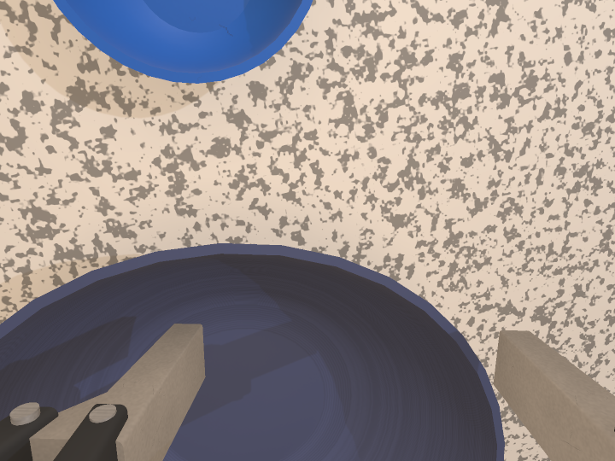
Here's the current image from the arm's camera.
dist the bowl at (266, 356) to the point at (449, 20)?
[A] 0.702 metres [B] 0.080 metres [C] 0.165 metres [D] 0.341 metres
C
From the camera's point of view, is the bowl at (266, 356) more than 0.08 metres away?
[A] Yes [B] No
A
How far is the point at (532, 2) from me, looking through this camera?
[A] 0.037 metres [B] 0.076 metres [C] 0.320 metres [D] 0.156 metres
D
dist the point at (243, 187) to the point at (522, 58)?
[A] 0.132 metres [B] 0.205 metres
A
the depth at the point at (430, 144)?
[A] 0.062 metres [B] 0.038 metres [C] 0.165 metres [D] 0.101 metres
C
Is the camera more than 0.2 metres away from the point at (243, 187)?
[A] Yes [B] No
B
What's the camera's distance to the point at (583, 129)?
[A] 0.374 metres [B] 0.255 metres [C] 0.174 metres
C
